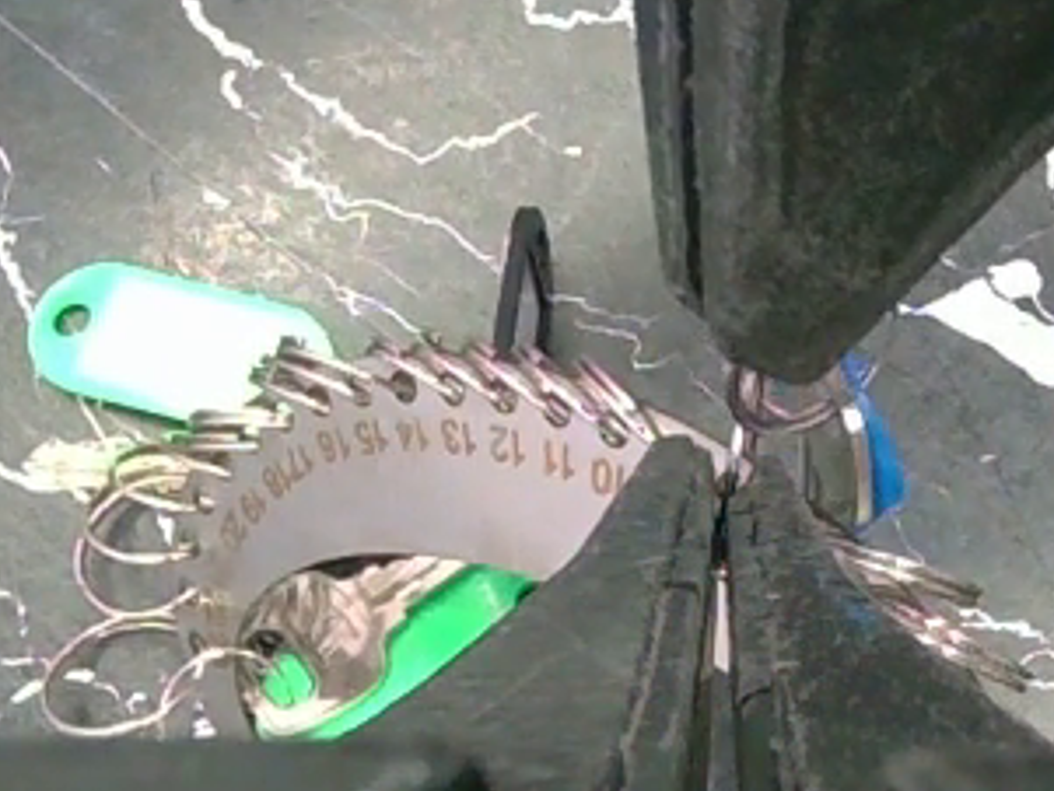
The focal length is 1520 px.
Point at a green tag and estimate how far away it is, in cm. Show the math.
Pixel: (145, 337)
Endpoints: (161, 418), (195, 282)
Size in the image = √((195 − 161)² + (418 − 282)²) = 140 px
Actual size ≈ 2.2 cm
Distance from the camera = focal length × actual size ÷ size in the image = 1520 × 2.2 ÷ 140 = 23.9 cm
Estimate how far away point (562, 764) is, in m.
0.072
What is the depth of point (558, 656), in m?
0.090
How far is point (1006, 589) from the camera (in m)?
0.235
